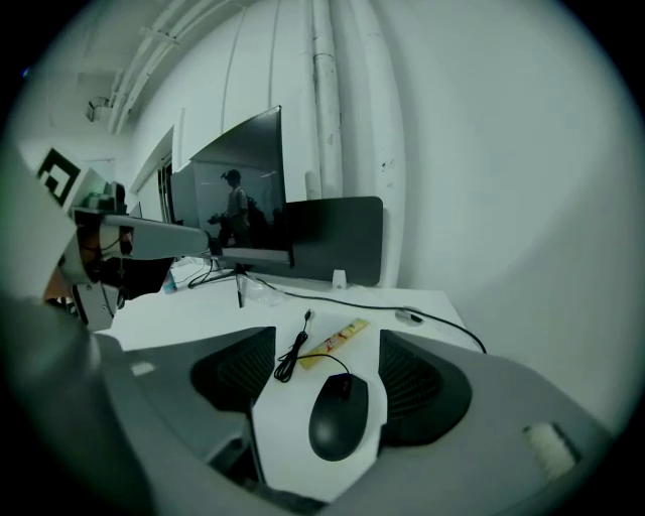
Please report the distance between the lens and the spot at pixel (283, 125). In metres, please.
Relative to the camera, the spot at pixel (283, 125) sits at a depth of 0.456 meters.
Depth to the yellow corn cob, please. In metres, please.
I don't see a yellow corn cob.
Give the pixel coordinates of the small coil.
(292, 355)
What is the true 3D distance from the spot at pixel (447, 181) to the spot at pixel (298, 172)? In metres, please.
A string stretched from the spot at pixel (447, 181) to the spot at pixel (298, 172) would measure 0.453 meters.
